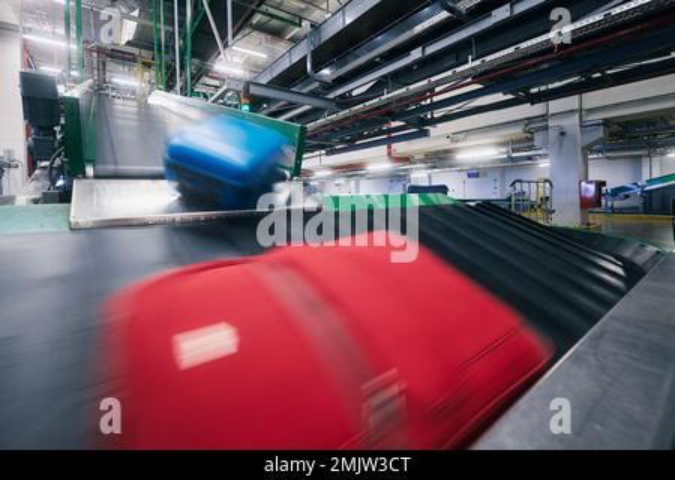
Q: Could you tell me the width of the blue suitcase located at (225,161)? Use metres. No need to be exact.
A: 0.4 m.
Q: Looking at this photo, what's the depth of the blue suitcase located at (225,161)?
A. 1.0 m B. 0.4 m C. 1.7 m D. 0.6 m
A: C
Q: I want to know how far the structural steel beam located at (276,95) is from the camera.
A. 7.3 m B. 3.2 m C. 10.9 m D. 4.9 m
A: D
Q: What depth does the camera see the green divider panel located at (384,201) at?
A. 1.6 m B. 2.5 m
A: B
